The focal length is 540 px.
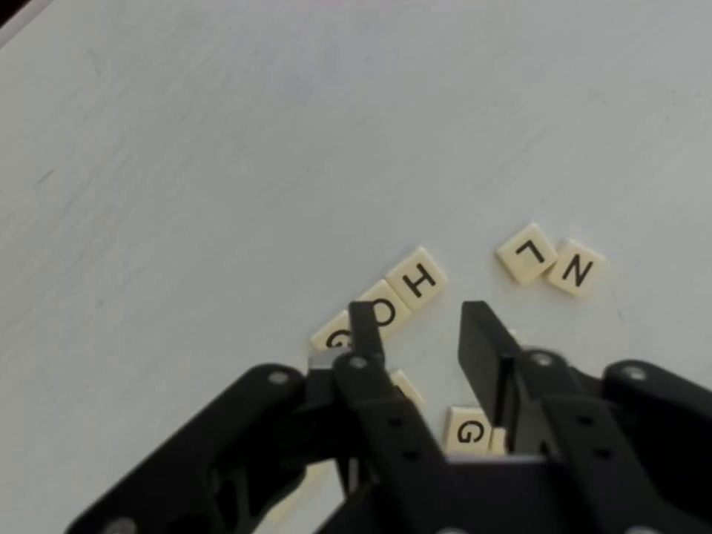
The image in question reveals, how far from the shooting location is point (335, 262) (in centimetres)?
20.5

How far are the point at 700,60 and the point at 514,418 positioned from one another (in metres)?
0.169

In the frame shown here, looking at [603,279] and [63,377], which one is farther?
[603,279]

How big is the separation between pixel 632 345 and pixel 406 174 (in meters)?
0.127

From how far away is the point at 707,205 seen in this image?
9.13 inches

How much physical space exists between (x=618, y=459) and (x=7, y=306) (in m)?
0.189

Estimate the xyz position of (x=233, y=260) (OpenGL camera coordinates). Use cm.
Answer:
(-4.5, 0.2, -19.6)

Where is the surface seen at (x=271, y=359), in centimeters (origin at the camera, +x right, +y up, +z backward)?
(-3.3, -3.6, -20.9)

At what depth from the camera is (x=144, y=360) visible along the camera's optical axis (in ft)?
0.650

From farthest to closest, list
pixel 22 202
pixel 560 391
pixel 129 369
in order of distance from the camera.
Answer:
pixel 129 369, pixel 22 202, pixel 560 391

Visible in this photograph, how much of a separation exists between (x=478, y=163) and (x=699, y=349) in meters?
0.136

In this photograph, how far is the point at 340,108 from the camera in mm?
191

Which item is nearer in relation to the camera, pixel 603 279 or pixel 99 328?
pixel 99 328

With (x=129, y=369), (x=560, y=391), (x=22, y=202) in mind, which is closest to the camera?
(x=560, y=391)

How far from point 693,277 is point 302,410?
19.8 centimetres

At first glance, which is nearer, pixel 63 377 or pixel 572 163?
pixel 63 377

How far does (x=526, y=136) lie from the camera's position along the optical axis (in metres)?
0.208

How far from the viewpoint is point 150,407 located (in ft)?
0.667

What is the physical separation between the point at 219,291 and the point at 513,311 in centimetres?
11.8

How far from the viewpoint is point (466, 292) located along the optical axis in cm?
21.9

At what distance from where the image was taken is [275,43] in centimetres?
18.1

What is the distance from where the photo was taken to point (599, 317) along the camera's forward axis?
0.770 feet

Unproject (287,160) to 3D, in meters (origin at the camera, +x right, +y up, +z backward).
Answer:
(-0.024, 0.038, -0.192)
